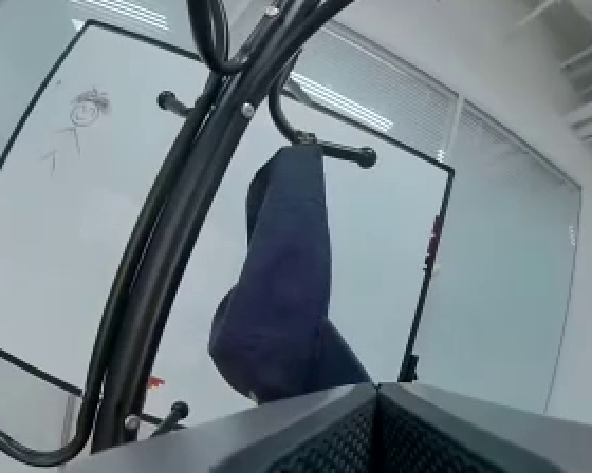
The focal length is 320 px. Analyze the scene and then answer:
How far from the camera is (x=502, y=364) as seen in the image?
51.54 inches

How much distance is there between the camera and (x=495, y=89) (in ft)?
4.732

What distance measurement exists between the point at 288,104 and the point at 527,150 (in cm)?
150.7

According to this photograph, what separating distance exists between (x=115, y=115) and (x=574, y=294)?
2.414m

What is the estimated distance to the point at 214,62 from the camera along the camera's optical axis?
0.668 feet

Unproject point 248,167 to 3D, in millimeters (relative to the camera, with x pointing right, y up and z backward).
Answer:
(-117, 164, -776)

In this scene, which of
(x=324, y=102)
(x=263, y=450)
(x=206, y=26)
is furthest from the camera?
(x=324, y=102)

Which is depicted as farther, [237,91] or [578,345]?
[578,345]

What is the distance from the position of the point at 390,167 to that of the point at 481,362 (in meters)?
1.103

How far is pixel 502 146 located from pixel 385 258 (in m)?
1.212

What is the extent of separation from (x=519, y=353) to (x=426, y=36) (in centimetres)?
175.4

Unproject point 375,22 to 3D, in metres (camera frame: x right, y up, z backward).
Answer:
(0.332, 1.033, -1.314)

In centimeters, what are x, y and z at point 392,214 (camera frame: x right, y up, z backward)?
(25.3, 5.9, -81.6)

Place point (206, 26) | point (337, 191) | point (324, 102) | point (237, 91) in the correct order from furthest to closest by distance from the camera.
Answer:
point (324, 102), point (337, 191), point (237, 91), point (206, 26)

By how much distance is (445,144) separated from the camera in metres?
1.354

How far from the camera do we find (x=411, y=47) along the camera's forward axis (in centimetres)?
134.3

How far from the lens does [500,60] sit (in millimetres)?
1475

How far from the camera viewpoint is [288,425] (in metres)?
0.080

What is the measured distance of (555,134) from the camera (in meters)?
1.528

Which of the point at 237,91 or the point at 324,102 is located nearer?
the point at 237,91

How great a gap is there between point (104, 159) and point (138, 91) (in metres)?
0.187

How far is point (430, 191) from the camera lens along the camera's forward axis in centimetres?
84.6

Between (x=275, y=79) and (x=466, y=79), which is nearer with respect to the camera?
(x=275, y=79)
